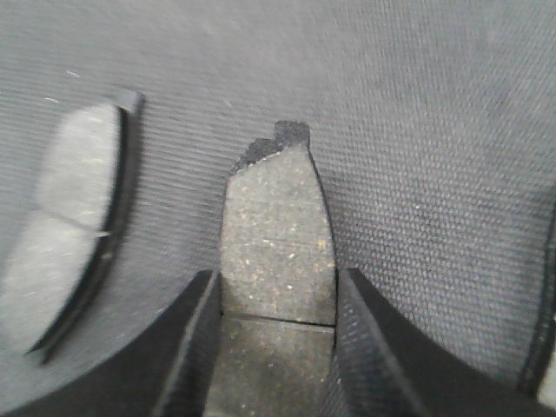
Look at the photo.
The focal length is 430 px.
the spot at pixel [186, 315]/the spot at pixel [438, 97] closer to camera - The spot at pixel [186, 315].
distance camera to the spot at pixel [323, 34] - 16.1cm.
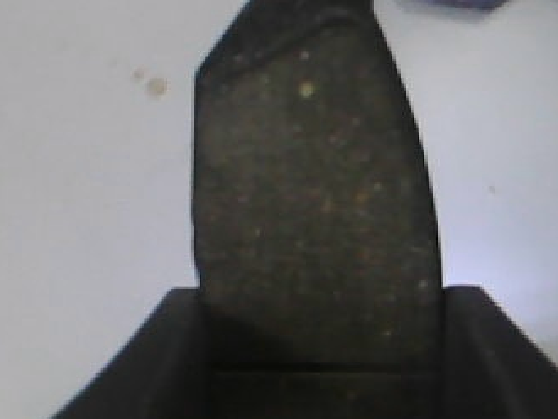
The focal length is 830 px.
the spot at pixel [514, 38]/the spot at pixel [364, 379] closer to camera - The spot at pixel [364, 379].
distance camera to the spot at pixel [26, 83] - 108.0cm.
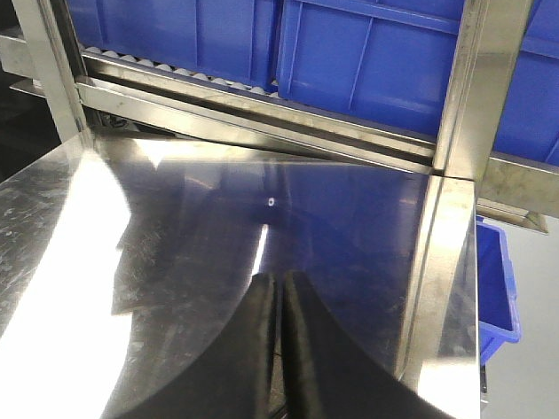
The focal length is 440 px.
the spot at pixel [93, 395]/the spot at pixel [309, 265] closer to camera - The spot at pixel [93, 395].
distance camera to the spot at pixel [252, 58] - 73.0cm.
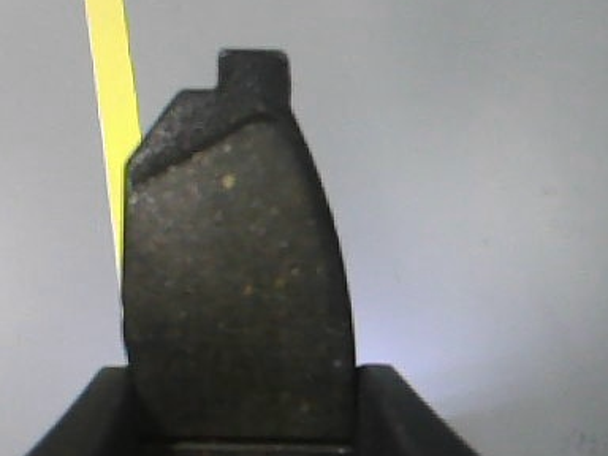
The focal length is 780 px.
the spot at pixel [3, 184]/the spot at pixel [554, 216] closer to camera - The spot at pixel [3, 184].
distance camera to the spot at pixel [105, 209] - 106.4cm.
